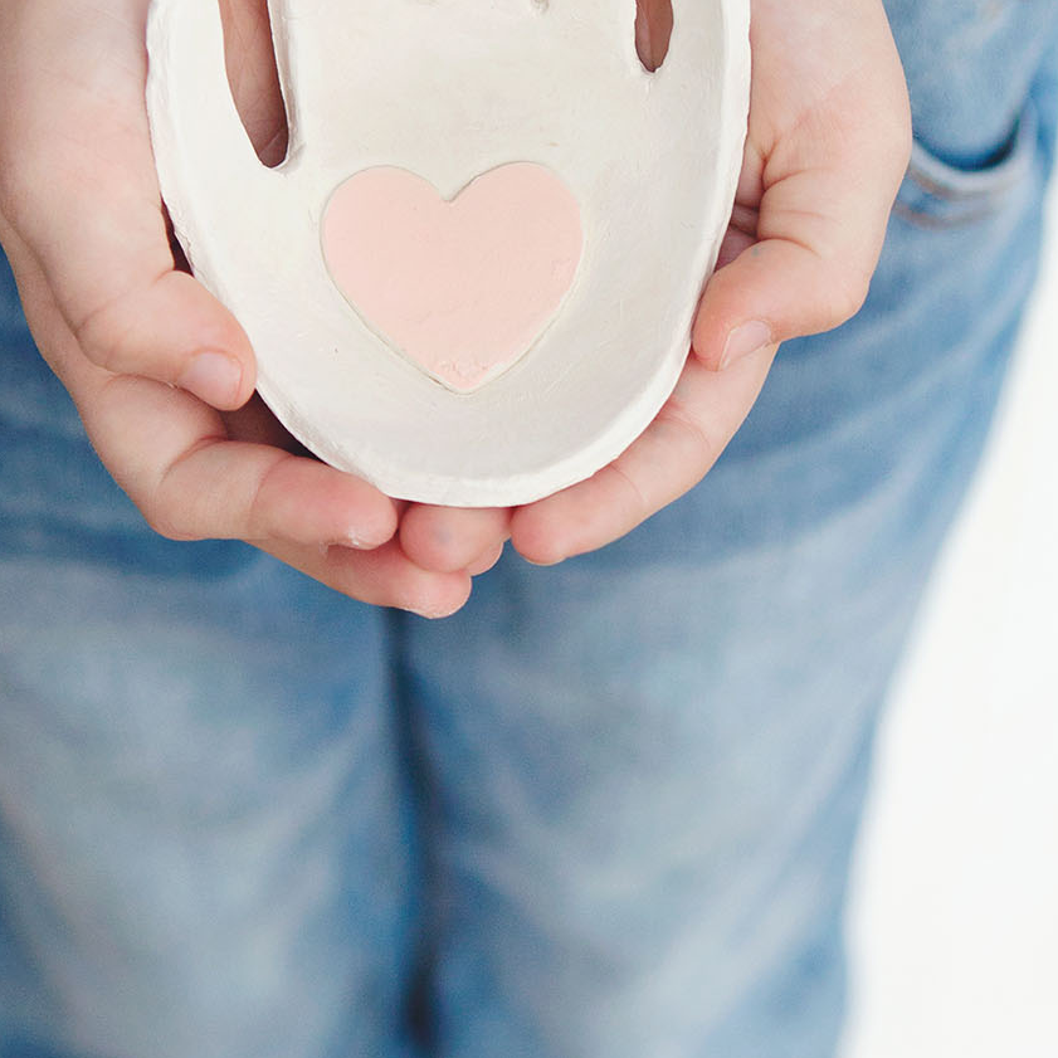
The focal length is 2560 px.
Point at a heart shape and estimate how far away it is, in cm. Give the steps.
Location: (454, 263)
Edges: (323, 252), (573, 273)
Span in pixels = sqrt((573 - 323)^2 + (273 - 252)^2) = 251 px
True span ≈ 3.9 cm
Distance = focal length * true span / span in pixels = 2560 * 3.9 / 251 = 39.8 cm
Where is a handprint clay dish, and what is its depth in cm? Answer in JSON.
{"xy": [464, 116], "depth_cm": 40.1}
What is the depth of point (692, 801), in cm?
47.1
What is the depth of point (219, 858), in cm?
48.7
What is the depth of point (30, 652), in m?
0.450
